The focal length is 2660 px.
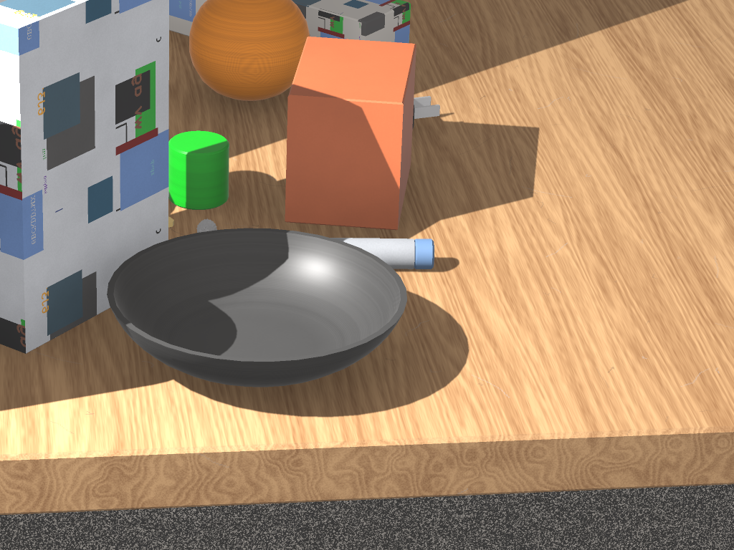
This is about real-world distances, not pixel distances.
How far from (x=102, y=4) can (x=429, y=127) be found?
0.323 meters

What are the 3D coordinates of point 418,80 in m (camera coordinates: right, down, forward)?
(0.029, -0.112, 1.529)

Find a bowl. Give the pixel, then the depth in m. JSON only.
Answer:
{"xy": [256, 304], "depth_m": 1.253}

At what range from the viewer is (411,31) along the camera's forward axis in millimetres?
1601

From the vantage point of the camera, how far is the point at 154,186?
125.7cm

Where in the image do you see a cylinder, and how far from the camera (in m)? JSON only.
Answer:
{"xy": [198, 170], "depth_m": 1.348}

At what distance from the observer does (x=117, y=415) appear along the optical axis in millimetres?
1163

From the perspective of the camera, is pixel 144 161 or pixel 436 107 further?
pixel 436 107

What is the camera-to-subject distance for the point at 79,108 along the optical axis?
119.2 cm

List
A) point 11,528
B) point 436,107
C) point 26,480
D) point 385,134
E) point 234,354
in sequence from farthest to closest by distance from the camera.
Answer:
point 11,528
point 436,107
point 385,134
point 234,354
point 26,480

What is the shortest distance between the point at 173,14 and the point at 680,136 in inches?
12.54

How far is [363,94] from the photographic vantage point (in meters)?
1.323

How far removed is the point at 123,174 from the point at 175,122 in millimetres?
231

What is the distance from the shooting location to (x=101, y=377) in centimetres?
119.3

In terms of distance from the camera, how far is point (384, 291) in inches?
48.38

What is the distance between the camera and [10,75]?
3.784 ft

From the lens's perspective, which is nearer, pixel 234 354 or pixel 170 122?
pixel 234 354

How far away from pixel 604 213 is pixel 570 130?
4.32 inches

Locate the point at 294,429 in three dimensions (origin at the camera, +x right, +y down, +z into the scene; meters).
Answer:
(-0.031, 0.067, 1.157)
